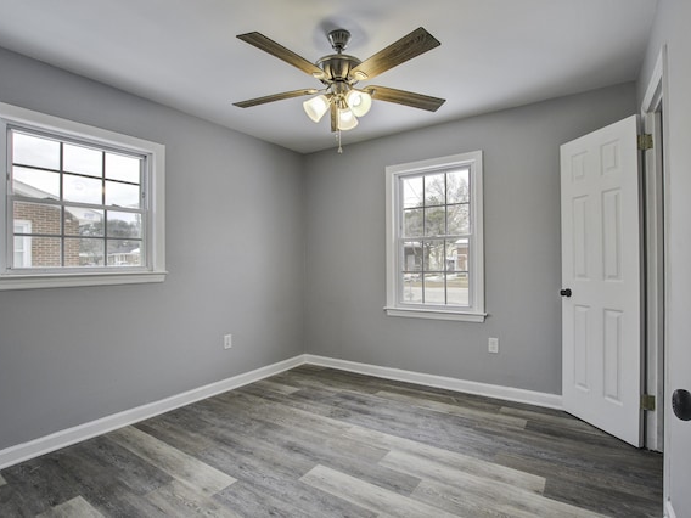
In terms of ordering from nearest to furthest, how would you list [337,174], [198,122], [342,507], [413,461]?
1. [342,507]
2. [413,461]
3. [198,122]
4. [337,174]

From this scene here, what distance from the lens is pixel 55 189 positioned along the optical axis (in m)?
2.63

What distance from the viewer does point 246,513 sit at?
1.88 meters

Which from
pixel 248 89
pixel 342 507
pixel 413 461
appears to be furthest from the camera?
pixel 248 89

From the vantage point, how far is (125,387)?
2938mm

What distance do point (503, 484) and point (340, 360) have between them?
2476 mm

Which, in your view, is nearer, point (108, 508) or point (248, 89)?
point (108, 508)

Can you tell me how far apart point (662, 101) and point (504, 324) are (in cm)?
198

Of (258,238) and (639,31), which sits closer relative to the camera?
(639,31)

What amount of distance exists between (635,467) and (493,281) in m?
1.63

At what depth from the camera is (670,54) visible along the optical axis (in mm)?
1694

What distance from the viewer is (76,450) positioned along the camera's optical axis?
253 centimetres

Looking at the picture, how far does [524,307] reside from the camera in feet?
10.6

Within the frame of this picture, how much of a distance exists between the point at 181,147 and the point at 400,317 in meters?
2.65

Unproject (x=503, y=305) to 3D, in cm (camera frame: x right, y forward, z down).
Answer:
(141, 334, 42)

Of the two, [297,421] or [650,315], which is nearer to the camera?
[650,315]

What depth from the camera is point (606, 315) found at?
8.48 feet

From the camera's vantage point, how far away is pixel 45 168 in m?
2.60

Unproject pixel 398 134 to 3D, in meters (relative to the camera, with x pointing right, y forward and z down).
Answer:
(0.56, 3.92, -1.31)

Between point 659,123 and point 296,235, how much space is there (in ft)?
11.3

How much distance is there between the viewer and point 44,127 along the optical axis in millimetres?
2524

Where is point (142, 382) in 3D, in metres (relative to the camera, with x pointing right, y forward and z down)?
(-1.62, 3.04, 0.99)

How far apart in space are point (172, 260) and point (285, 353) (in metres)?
1.73
